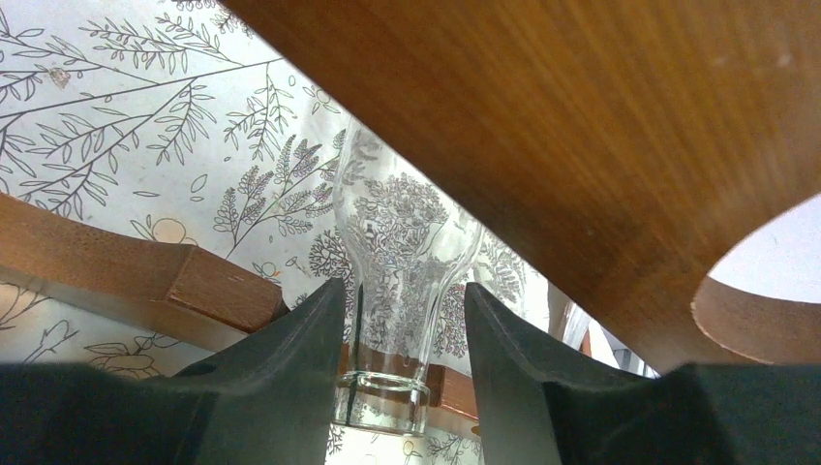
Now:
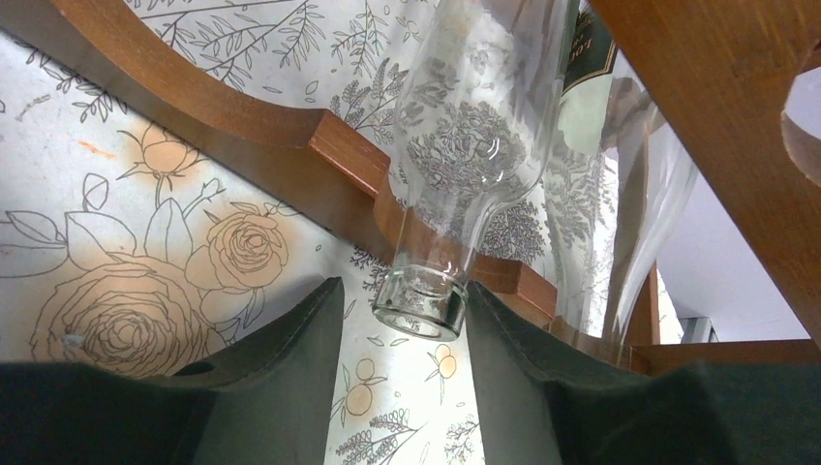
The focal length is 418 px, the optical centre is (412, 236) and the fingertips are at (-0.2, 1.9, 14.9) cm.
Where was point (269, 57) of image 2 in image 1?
[142, 154]
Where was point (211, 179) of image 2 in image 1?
[56, 323]
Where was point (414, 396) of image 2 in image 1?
out of view
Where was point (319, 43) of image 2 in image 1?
[209, 128]
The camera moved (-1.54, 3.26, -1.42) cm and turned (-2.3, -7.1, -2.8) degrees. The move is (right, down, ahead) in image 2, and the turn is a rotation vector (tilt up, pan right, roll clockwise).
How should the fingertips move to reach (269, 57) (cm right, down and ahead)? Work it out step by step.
Match in image 1: (142, 154)
Lens distortion: small
Corrected for the turn = (142, 154) rotated by (2.3, 7.1, 2.8) degrees = (213, 131)
Parallax in y = 131 - 57 = 74 px
Pixels from centre = 131 - 236 = -105 px
Depth = (focal length * move down - pixels from centre * move ahead) / parallax = (418 * 3.26 - (-105) * (-1.42)) / 74 = (1362.68 - 149.1) / 74 = 1213.58 / 74 = 16.4 cm
Right of the camera = (x - centre x) * depth / focal length = (269 - 412) * 16.4 / 418 = -5.6 cm
Down from the camera = (y - centre y) * depth / focal length = (57 - 236) * 16.4 / 418 = -7.0 cm
From the fingertips = (right, down, depth) - fingertips = (-5.6, -7.0, 16.4) - (-0.2, 1.9, 14.9) = (-5.4, -8.9, 1.5) cm
Is that point where the fingertips would close? no
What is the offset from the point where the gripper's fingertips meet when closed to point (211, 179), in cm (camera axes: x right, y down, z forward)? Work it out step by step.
Match in image 1: (56, 323)
Lens distortion: small
Corrected for the turn = (56, 323) rotated by (2.3, 7.1, 2.8) degrees = (136, 284)
Parallax in y = 284 - 179 = 105 px
Pixels from centre = 284 - 236 = 48 px
Depth = (focal length * move down - pixels from centre * move ahead) / parallax = (418 * 3.26 - 48 * (-1.42)) / 105 = (1362.68 - (-68.16)) / 105 = 1430.84 / 105 = 13.6 cm
Right of the camera = (x - centre x) * depth / focal length = (211 - 412) * 13.6 / 418 = -6.5 cm
Down from the camera = (y - centre y) * depth / focal length = (179 - 236) * 13.6 / 418 = -1.9 cm
From the fingertips = (right, down, depth) - fingertips = (-6.5, -1.9, 13.6) - (-0.2, 1.9, 14.9) = (-6.3, -3.8, -1.3) cm
Is that point where the fingertips would close? no
